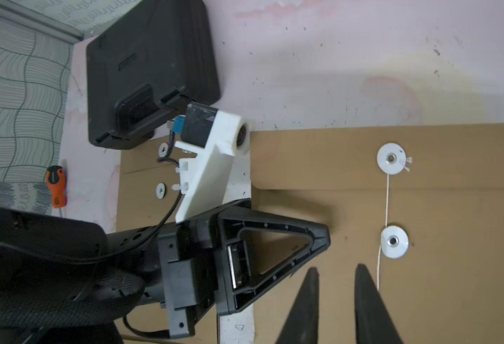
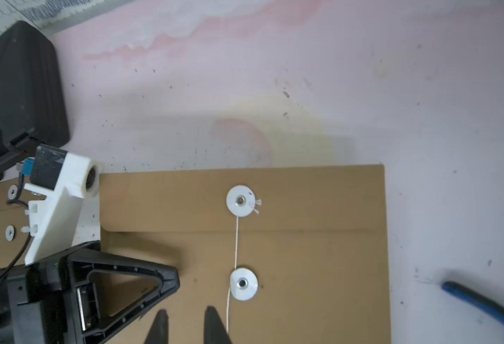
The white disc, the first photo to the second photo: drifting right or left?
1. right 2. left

2. left

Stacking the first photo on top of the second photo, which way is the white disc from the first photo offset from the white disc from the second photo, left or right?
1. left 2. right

2. right

